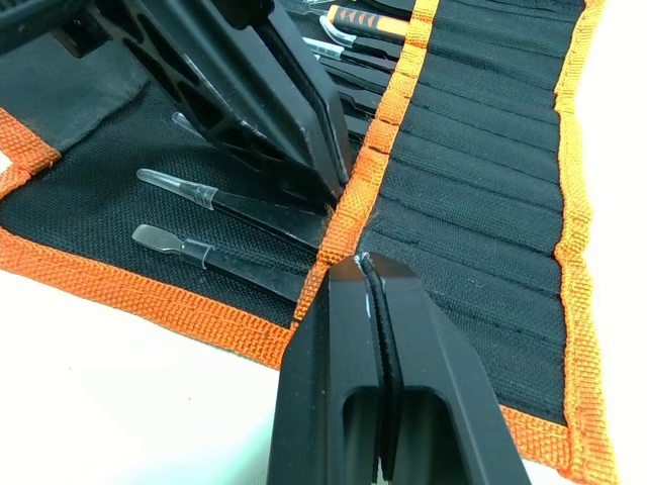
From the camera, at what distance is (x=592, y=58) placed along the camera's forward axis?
0.573 feet

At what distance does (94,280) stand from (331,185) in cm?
6.8

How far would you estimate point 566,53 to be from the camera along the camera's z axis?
177 millimetres

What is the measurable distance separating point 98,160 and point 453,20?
16.0 cm

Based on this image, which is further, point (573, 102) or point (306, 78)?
point (573, 102)

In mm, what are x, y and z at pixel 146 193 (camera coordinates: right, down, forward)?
(-53, -13, 117)

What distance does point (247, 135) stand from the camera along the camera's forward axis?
0.104 m

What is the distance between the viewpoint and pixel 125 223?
112mm

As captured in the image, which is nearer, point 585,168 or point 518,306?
point 518,306

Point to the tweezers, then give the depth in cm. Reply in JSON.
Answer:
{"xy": [238, 202], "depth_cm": 11.5}

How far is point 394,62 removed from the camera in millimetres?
162

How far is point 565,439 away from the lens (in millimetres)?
87

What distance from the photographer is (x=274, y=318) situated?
0.099 m

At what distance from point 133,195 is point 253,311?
5.2 cm

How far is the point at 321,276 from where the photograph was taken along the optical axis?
102 millimetres

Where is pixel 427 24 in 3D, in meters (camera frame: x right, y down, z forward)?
(0.046, -0.095, 0.175)

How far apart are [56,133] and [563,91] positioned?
0.192 meters
